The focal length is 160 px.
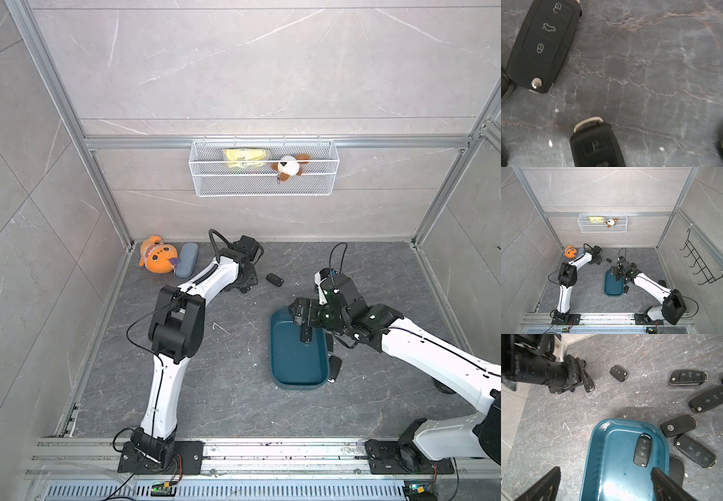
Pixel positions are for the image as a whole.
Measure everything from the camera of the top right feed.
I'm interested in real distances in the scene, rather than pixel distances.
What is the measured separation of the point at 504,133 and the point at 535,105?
3.2 centimetres

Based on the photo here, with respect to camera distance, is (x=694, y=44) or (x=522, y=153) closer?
(x=522, y=153)

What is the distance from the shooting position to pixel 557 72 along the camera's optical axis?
0.341 feet

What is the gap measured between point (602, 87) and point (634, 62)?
0.099 ft

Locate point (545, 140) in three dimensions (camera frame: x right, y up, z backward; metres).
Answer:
(-0.051, -0.041, -0.111)

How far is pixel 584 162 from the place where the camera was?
100 mm

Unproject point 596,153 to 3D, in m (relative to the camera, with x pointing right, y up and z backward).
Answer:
(-0.011, -0.044, -0.102)

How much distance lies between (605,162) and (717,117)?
9.6 cm

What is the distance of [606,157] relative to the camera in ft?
0.34

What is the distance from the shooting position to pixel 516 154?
10.6 centimetres

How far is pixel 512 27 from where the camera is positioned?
0.11 meters

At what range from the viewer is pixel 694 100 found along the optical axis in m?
0.14

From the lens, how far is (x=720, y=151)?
135mm

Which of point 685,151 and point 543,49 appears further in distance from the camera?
point 685,151

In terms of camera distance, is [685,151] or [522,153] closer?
[522,153]

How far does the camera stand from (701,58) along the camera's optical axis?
13.9cm

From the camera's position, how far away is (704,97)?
0.454ft

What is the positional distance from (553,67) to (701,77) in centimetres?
11.3

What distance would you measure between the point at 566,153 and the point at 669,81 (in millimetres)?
95

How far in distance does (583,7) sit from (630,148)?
0.353 ft

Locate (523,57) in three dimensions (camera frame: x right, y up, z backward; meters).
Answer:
(-0.058, 0.016, -0.095)
